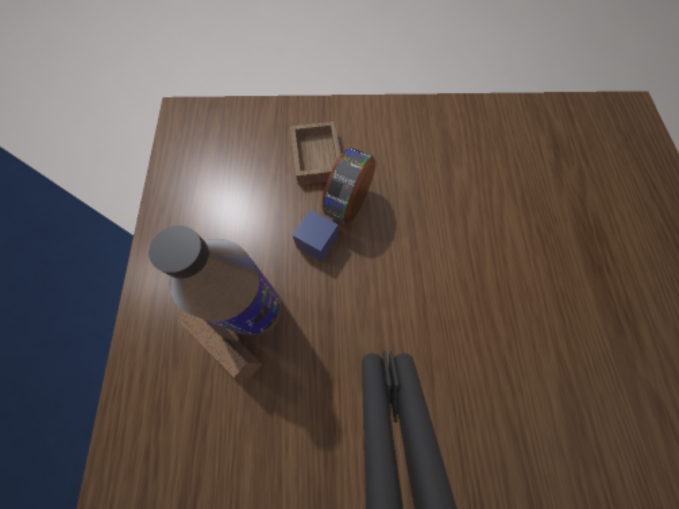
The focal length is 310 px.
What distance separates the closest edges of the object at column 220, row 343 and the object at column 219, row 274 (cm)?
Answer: 0.6 centimeters.
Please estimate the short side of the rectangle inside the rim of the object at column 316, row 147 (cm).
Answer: 5.0 centimeters.
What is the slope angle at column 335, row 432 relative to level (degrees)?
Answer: 0 degrees.
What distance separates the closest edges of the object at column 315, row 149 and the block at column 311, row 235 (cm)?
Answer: 6.1 centimeters.
